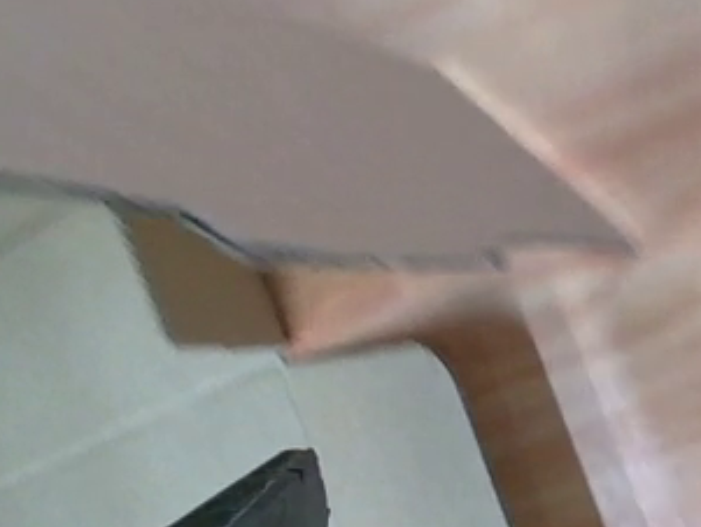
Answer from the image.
more remote of the surface at column 676, row 332 and the surface at column 26, row 297: The surface at column 26, row 297.
depth at the surface at column 592, row 71: 200 mm.
Euclidean the surface at column 348, row 31–the surface at column 313, row 292: 59 mm.
the surface at column 313, row 292 depth (from camera): 238 mm.
Euclidean distance the surface at column 26, row 297 to the surface at column 676, row 332: 179 mm.
camera range to the surface at column 348, row 31: 230 mm.
the surface at column 506, row 50 depth value: 210 mm.
distance from camera to the surface at column 376, row 334: 229 mm.
